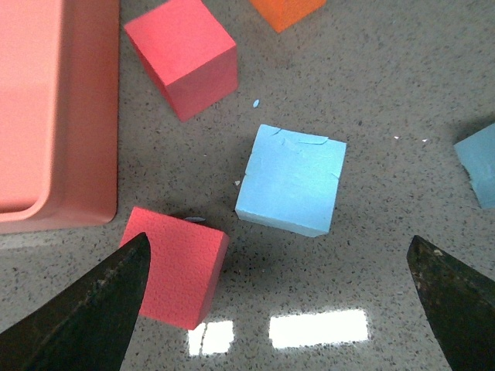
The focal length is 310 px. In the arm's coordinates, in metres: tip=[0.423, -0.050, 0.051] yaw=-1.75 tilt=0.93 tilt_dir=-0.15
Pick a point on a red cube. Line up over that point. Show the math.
Red cube: at (186, 50)
Where the gripper would land: (263, 289)
Offset right in the image ≈ -0.056 m
Offset up in the image ≈ 0.153 m
Image right, in the arm's axes = (cos(yaw), sin(yaw)) = (cos(-1.75), sin(-1.75)) = (-0.178, -0.984)
Image up, in the arm's axes = (-sin(yaw), cos(yaw)) = (0.984, -0.178)
Move = offset right × image right + offset up × image up = -0.056 × (-0.178, -0.984) + 0.153 × (0.984, -0.178) = (0.161, 0.028) m
Target = tip + move = (0.423, -0.050) + (0.161, 0.028) = (0.584, -0.022) m
Length of the move = √(0.161² + 0.028²) = 0.163 m
Lined up to begin with (within 0.02 m)? 0.163 ≥ 0.02, so no
